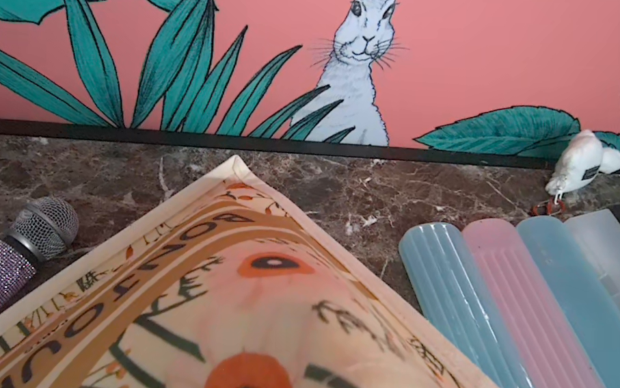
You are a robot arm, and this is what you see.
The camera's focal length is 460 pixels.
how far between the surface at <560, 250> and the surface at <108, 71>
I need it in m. Around 0.549 m.
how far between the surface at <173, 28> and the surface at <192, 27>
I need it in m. Around 0.018 m.
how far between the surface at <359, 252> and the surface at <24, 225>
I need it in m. Around 0.325 m.
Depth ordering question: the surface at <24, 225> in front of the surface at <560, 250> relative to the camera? Yes.
